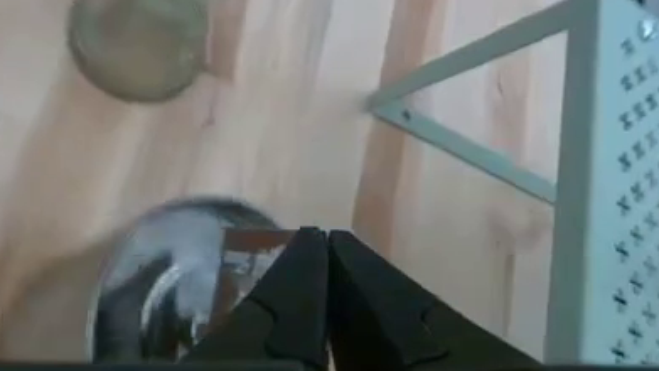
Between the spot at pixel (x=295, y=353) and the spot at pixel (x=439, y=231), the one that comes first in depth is the spot at pixel (x=295, y=353).
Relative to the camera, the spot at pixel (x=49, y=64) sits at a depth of 241 mm.
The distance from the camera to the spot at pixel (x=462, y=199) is 370 mm.
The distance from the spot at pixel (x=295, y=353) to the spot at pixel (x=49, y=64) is 232 mm.
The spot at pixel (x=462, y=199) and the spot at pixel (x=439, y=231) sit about 32 mm from each other.
